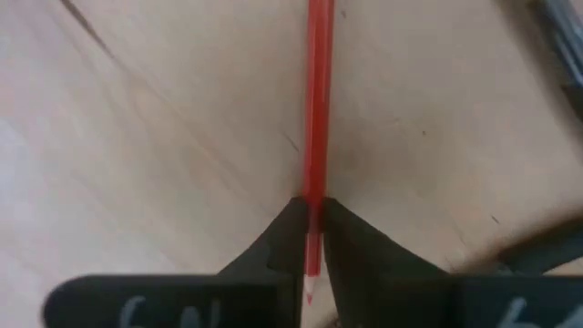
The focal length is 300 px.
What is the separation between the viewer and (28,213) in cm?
10.6

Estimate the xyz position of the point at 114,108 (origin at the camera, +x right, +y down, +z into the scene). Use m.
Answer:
(-0.056, -0.017, 0.093)

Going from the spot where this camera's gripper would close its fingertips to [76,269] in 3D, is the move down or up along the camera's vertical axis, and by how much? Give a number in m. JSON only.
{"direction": "down", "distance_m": 0.023}

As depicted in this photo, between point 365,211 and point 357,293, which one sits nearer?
point 357,293

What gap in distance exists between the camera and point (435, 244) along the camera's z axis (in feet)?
0.365

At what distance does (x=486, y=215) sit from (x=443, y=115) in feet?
0.141

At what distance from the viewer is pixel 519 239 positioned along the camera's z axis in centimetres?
11.1

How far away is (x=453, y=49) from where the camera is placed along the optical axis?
8.8 centimetres

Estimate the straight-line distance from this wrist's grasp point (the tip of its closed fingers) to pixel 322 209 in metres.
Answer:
0.008

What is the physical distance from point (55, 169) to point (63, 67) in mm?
35

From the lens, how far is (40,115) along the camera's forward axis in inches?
3.70

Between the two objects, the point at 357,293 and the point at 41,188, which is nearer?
the point at 357,293

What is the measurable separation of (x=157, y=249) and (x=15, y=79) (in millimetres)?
71

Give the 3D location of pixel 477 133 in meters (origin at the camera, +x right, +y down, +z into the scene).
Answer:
(0.062, -0.010, 0.097)

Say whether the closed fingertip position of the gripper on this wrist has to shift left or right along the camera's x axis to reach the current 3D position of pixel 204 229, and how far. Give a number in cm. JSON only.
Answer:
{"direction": "left", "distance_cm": 4.2}

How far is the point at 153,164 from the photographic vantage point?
0.327 feet

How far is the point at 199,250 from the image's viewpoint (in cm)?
11.1

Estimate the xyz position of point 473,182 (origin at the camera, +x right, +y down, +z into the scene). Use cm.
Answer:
(6.4, 0.7, 10.3)

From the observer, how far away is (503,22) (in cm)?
8.6

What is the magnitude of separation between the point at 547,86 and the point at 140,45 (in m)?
0.125

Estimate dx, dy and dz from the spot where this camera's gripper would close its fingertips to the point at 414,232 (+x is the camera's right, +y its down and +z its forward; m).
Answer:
(0.036, 0.007, 0.000)

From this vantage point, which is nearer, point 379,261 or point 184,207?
point 379,261

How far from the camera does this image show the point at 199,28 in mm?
86

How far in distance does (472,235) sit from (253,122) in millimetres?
91

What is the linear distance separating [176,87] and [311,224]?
64 mm
